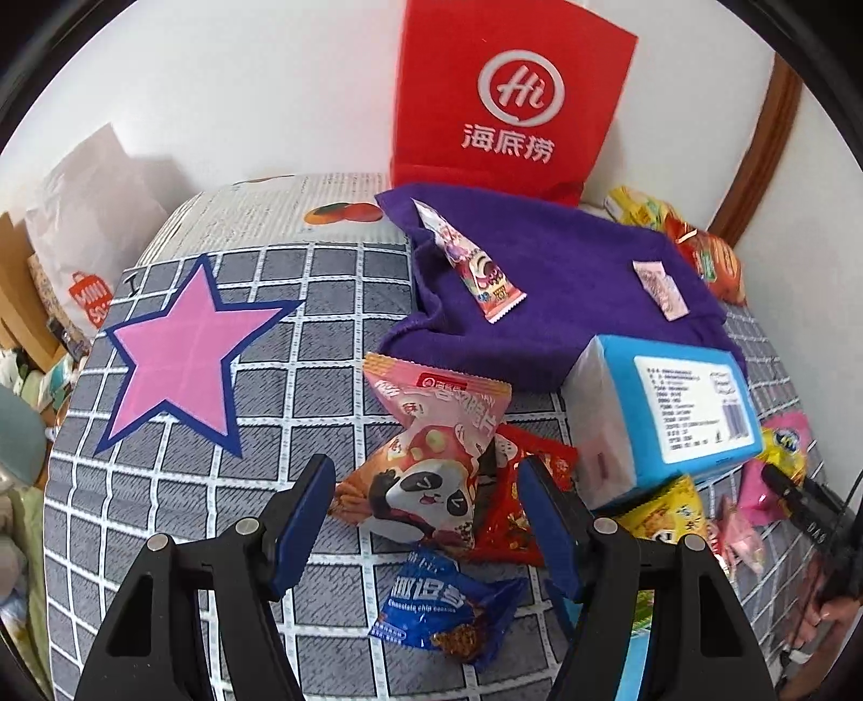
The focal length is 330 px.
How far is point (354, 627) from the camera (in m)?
0.12
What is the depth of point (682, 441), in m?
0.14
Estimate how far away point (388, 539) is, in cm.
14.7
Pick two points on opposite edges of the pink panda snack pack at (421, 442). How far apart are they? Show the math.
True size ≈ 8.2 cm
Endpoints: (399, 542), (439, 369)
Apparent size = √((439 − 399)² + (542 − 369)²) = 178 px
